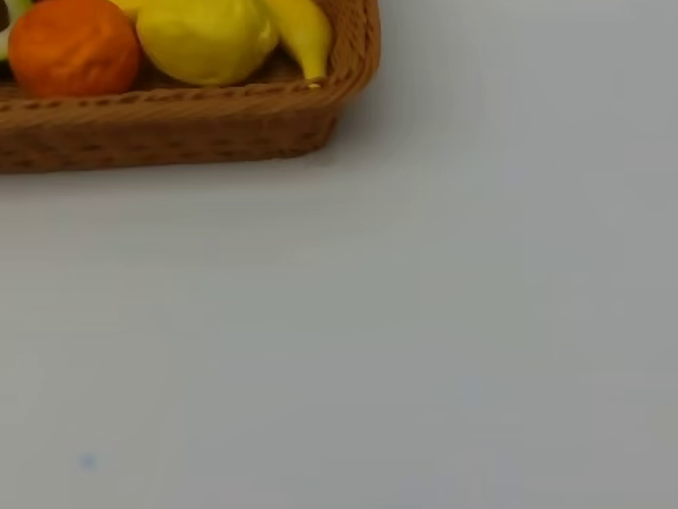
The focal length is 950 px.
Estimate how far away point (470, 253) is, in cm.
49.4
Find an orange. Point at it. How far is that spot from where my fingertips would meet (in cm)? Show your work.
Where the fingertips would meet: pixel (354, 497), depth ≈ 12.0 cm
Orange: pixel (73, 45), depth ≈ 53.8 cm
Ahead = object depth − fingertip depth = 53.8 − 12.0 = 41.8 cm
Right of the fingertips ≈ -14.2 cm
Down from the fingertips ≈ -14.8 cm
Distance = √(ahead² + right² + down²) = √(41.8² + (-14.2)² + (-14.8)²) = 46.6 cm
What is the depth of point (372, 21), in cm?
53.0
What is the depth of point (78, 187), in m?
0.56
